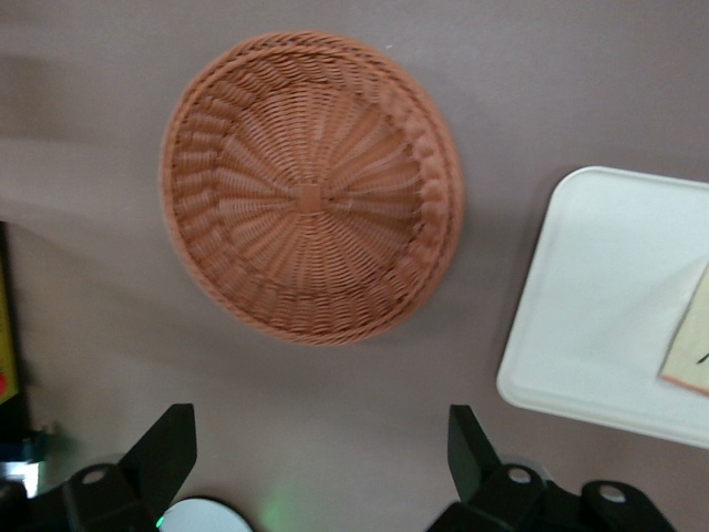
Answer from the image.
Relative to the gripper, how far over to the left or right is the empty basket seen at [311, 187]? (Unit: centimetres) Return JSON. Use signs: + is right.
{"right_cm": -3.2}
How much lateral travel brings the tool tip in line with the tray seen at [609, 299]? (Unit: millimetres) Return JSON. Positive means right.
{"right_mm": 269}
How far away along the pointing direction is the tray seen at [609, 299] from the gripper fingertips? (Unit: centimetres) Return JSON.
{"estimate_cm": 26.8}
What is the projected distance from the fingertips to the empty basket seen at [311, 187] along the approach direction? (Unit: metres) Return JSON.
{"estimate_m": 0.291}
